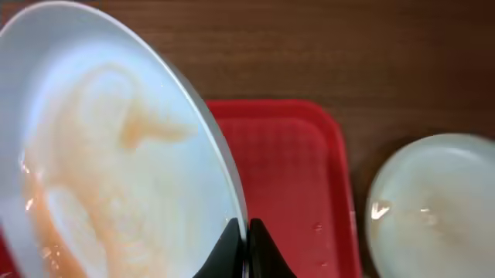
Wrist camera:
To center on the plate at 122,197, the arm must translate left.
To be level with the plate at 122,197, the gripper must still advance 26 mm.
